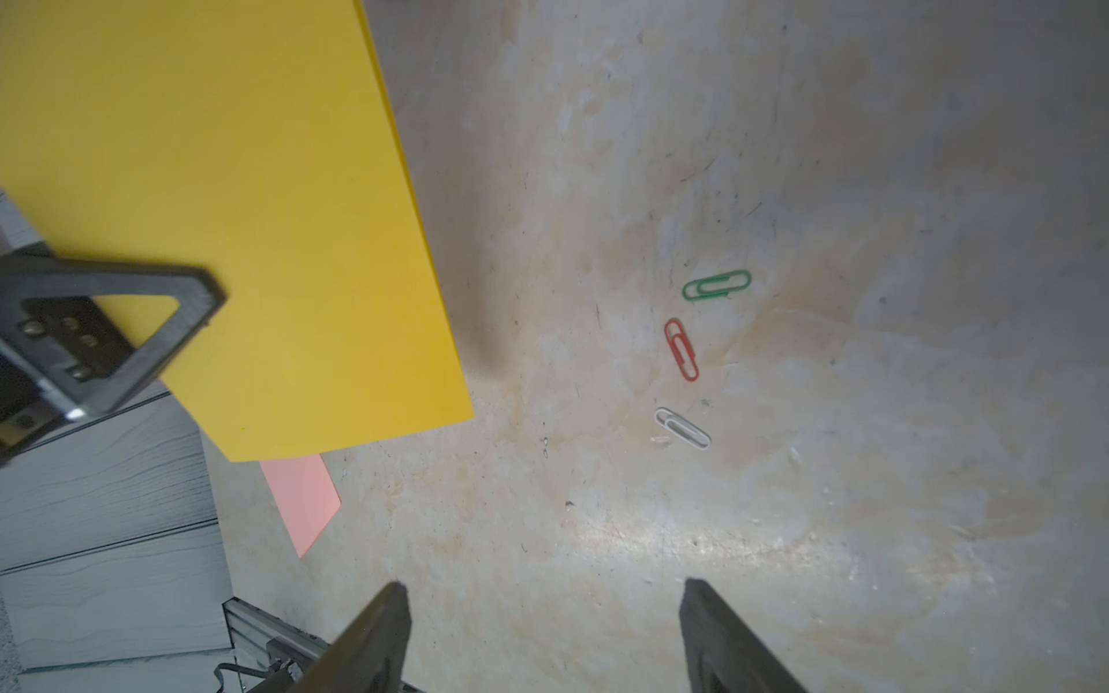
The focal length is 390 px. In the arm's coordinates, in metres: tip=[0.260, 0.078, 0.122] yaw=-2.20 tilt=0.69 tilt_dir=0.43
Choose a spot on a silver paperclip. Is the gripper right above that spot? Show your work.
Silver paperclip: pixel (681, 427)
Spot straight below the gripper: (686, 454)
Gap right in the image ≈ -0.004 m
Gap up in the image ≈ 0.012 m
Image right, in the arm's axes = (cos(yaw), sin(yaw)) = (cos(-2.20), sin(-2.20)) = (-0.589, -0.808)
Image up, in the arm's axes = (-sin(yaw), cos(yaw)) = (0.808, -0.589)
Move = gap right × image right + gap up × image up = -0.004 × (-0.589, -0.808) + 0.012 × (0.808, -0.589) = (0.012, -0.004) m
New position = tip + move = (0.260, 0.078) + (0.012, -0.004) = (0.272, 0.074) m
Distance to move = √(0.012² + (-0.004)²) = 0.013 m
Lined up (within 0.02 m)? 0.013 < 0.02, so yes
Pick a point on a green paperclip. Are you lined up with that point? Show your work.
Green paperclip: pixel (717, 284)
Spot straight below the gripper: (686, 454)
Gap right in the image ≈ 0.009 m
Gap up in the image ≈ 0.073 m
Image right, in the arm's axes = (cos(yaw), sin(yaw)) = (cos(-2.20), sin(-2.20)) = (-0.589, -0.808)
Image up, in the arm's axes = (-sin(yaw), cos(yaw)) = (0.808, -0.589)
Move = gap right × image right + gap up × image up = 0.009 × (-0.589, -0.808) + 0.073 × (0.808, -0.589) = (0.054, -0.050) m
New position = tip + move = (0.260, 0.078) + (0.054, -0.050) = (0.314, 0.028) m
Distance to move = √(0.054² + (-0.050)²) = 0.074 m
Lined up (within 0.02 m)? 0.074 ≥ 0.02, so no
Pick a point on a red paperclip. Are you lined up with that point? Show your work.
Red paperclip: pixel (681, 350)
Spot straight below the gripper: (686, 454)
Gap right in the image ≈ -0.005 m
Gap up in the image ≈ 0.046 m
Image right, in the arm's axes = (cos(yaw), sin(yaw)) = (cos(-2.20), sin(-2.20)) = (-0.589, -0.808)
Image up, in the arm's axes = (-sin(yaw), cos(yaw)) = (0.808, -0.589)
Move = gap right × image right + gap up × image up = -0.005 × (-0.589, -0.808) + 0.046 × (0.808, -0.589) = (0.040, -0.023) m
New position = tip + move = (0.260, 0.078) + (0.040, -0.023) = (0.300, 0.055) m
Distance to move = √(0.040² + (-0.023)²) = 0.046 m
Lined up (within 0.02 m)? 0.046 ≥ 0.02, so no
